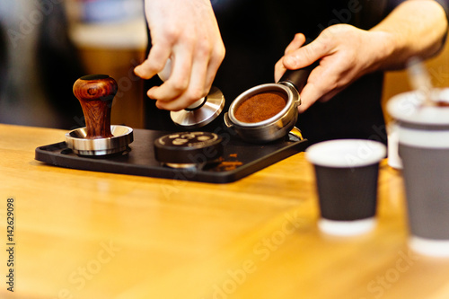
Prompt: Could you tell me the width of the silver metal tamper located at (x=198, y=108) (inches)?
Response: 1.9 in.

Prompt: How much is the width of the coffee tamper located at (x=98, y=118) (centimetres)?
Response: 5.9 cm.

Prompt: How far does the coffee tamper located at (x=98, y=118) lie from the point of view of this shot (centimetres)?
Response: 75.4 cm.

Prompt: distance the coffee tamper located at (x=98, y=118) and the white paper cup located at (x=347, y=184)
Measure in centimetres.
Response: 27.4 cm.

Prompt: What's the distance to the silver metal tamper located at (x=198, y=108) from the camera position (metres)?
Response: 0.808 m.

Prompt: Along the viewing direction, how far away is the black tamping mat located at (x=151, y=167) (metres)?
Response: 0.700 m.

